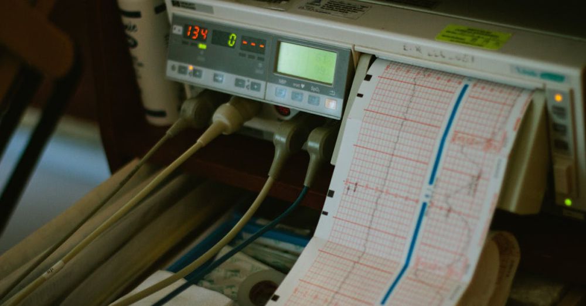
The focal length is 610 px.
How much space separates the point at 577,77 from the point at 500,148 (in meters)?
0.11

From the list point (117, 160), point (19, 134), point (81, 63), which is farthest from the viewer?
point (19, 134)

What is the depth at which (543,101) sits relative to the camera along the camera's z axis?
2.17ft

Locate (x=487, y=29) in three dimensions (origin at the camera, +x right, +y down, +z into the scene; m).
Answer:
(0.23, -0.15, 0.73)

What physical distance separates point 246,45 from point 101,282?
368 mm

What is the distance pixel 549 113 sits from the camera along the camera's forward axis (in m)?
0.67

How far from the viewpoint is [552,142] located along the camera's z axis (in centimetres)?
69

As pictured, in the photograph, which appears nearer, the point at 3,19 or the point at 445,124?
the point at 3,19

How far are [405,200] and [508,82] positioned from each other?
17cm

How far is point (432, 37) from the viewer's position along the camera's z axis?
0.71m

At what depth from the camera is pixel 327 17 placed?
76cm

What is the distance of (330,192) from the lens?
28.7 inches

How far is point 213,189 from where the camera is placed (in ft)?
3.22

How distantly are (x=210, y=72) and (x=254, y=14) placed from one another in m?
0.11

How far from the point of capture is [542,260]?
74 centimetres

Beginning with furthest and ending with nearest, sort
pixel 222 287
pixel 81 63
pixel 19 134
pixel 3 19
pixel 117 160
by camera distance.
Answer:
pixel 19 134
pixel 117 160
pixel 222 287
pixel 81 63
pixel 3 19

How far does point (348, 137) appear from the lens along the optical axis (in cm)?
73

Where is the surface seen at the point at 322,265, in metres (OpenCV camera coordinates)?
(0.03, 0.13, 0.70)

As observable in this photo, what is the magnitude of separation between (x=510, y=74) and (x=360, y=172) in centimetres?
20

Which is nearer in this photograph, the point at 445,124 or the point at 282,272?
the point at 445,124

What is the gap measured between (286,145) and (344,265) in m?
0.19

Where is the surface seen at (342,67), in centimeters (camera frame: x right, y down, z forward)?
(6, -11, 76)

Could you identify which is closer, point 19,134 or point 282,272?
point 282,272
